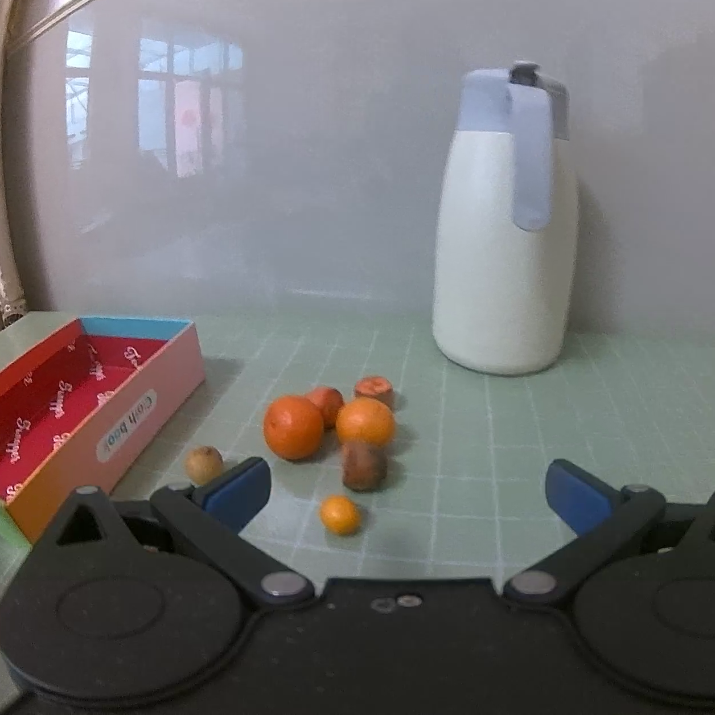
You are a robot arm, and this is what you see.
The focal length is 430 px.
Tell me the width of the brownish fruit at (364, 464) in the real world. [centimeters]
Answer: 2.7 cm
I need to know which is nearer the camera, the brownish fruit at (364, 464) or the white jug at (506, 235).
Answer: The brownish fruit
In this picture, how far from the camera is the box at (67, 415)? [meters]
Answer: 0.289 m
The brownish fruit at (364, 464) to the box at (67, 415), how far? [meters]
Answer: 0.287 m
